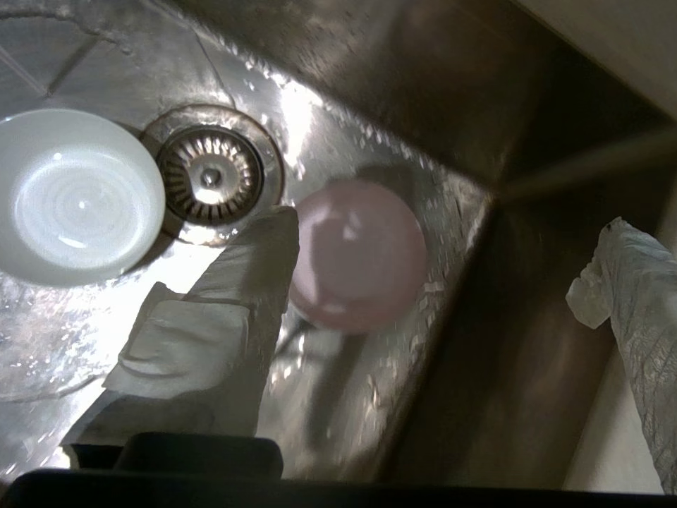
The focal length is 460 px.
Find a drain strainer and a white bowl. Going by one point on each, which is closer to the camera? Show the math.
Drain strainer: pixel (220, 161), depth ≈ 38.0 cm
White bowl: pixel (56, 182), depth ≈ 33.9 cm
Compare the depths: 33.9 < 38.0
Closer to the camera: white bowl
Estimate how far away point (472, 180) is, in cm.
43.9
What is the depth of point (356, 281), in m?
0.402
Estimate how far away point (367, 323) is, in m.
0.405
